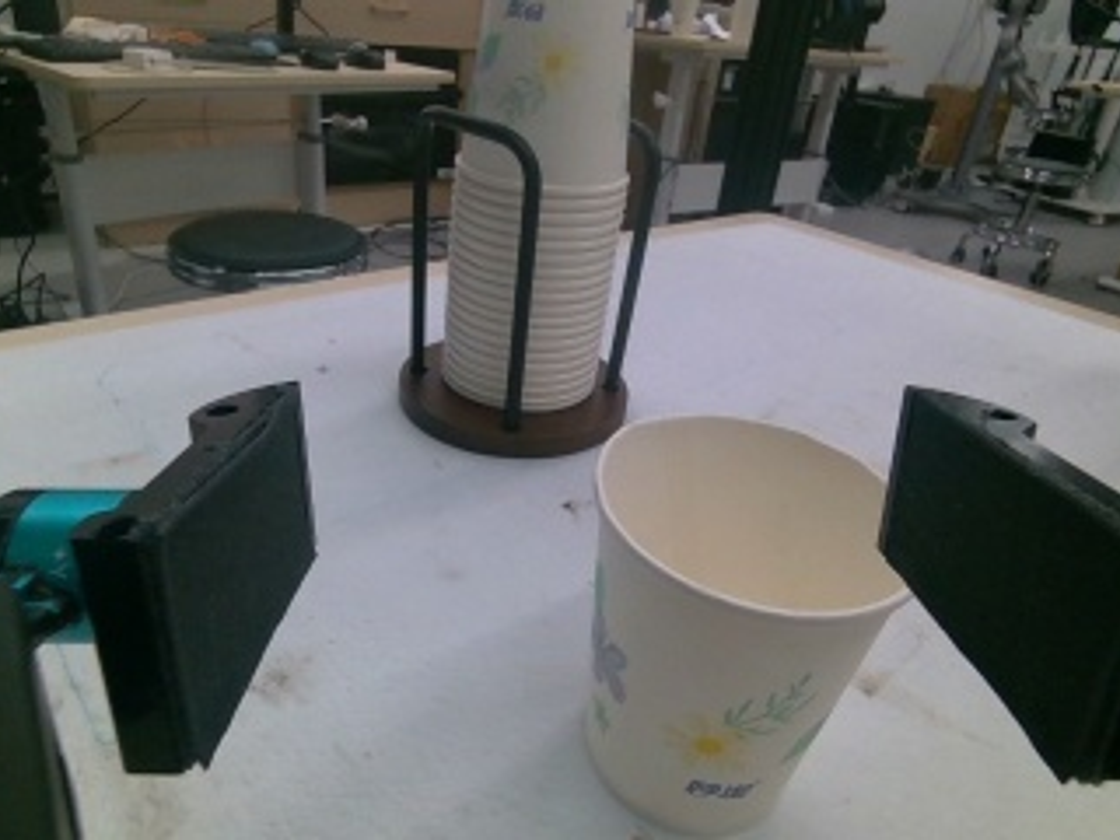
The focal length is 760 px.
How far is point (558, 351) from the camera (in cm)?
32.4
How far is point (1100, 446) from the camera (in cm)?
37.9
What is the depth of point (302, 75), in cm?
138.4
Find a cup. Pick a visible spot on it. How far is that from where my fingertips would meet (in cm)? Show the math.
Where the fingertips would meet: at (598, 461), depth: about 11.2 cm
Cup: at (733, 603), depth: about 13.3 cm
Forward = object depth - fingertip depth = 13.3 - 11.2 = 2.1 cm
Right of the fingertips: about 2.6 cm
Down from the fingertips: about 2.6 cm
Straight-line distance = sqrt(forward^2 + right^2 + down^2) = sqrt(2.1^2 + 2.6^2 + 2.6^2) = 4.2 cm
